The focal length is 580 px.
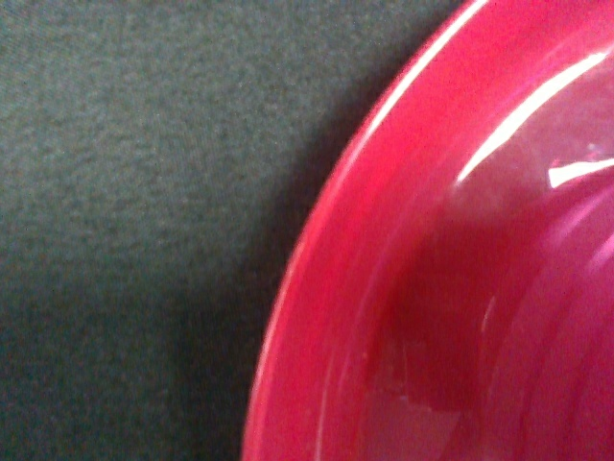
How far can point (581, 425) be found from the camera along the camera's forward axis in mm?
95

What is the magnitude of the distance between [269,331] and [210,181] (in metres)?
0.032

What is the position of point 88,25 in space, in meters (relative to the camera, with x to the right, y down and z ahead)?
(-0.036, -0.034, 0.097)

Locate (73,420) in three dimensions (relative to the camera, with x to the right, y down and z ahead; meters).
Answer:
(-0.038, 0.031, 0.096)

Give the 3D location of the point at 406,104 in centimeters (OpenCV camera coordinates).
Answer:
(1.3, -1.7, 7.9)

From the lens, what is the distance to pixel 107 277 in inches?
3.79

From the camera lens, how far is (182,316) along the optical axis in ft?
0.315

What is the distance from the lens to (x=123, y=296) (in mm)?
96

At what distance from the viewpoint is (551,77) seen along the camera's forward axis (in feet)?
0.304

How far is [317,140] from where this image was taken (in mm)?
97

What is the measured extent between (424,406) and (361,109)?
0.162 ft

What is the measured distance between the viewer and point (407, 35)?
97 mm

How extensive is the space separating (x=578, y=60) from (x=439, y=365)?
5.3 cm

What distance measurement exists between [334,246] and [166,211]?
32 millimetres

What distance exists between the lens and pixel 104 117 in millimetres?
97

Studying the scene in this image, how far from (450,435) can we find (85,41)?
8.7 cm

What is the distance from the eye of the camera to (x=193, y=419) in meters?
0.096

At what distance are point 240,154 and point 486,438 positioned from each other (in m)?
0.061
